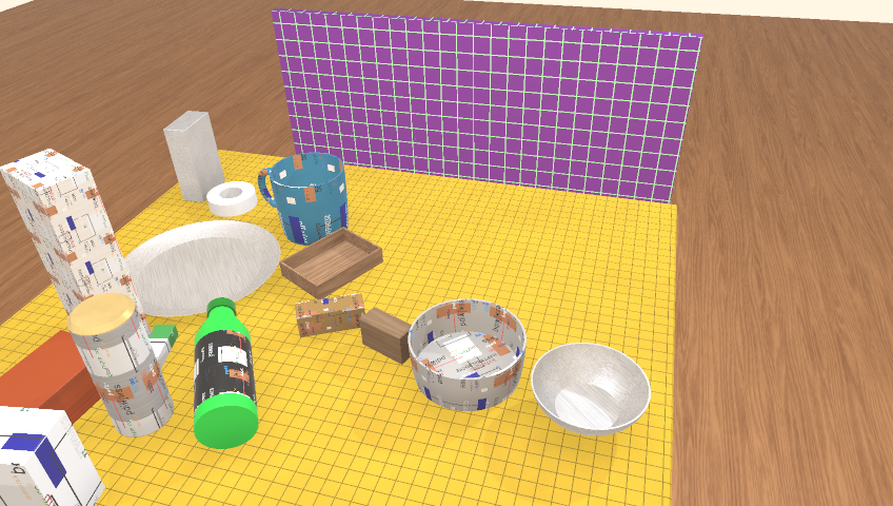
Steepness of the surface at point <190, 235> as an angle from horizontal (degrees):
20
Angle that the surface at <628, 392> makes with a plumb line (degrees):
43
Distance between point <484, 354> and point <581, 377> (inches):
4.0
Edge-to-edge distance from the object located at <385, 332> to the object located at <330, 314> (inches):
0.6
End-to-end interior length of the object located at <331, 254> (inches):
3.8
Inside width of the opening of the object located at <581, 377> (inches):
4.0
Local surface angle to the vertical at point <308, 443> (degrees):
90
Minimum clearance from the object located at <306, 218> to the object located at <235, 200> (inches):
1.3
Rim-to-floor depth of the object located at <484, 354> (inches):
1.6
